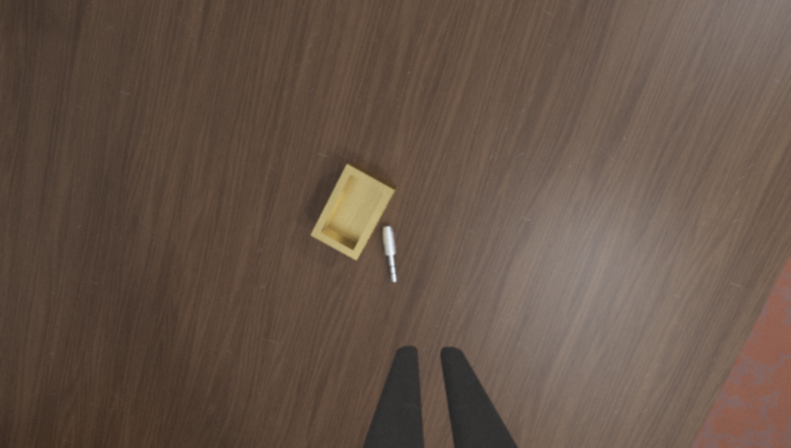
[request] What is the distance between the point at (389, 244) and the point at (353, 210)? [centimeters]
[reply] About 5.0 cm
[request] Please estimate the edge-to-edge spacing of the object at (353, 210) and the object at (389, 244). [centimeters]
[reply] About 0.7 cm
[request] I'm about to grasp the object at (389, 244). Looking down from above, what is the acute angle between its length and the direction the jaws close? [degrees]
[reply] About 82°
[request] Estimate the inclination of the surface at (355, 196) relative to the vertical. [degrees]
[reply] About 90°
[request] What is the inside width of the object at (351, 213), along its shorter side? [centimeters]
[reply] About 3.6 cm
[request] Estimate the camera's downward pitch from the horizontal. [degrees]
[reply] About 79°
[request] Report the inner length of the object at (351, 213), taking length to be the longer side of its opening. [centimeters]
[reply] About 6.4 cm
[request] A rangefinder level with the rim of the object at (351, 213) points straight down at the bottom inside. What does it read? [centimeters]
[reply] About 2.6 cm
